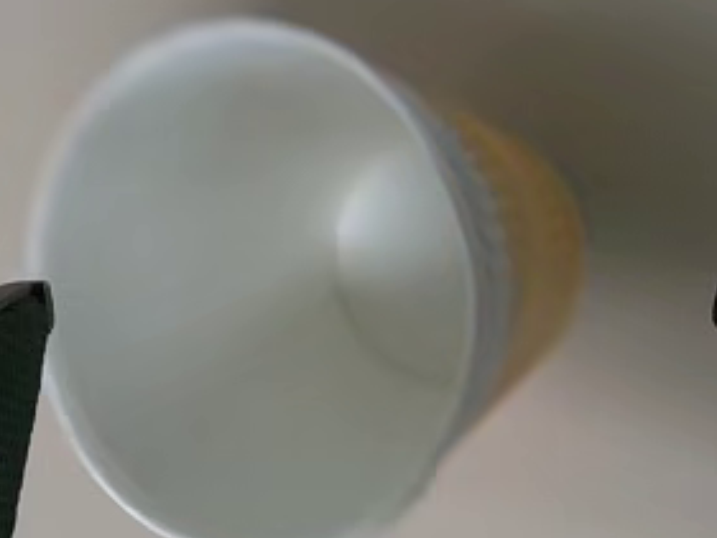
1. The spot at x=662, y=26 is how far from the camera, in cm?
19.3cm
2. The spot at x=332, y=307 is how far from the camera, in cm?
21.5cm
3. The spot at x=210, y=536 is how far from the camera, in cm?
14.2cm
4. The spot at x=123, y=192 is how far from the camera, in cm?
15.5cm
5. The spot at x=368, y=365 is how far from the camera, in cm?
20.8cm
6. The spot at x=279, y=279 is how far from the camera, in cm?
19.8cm
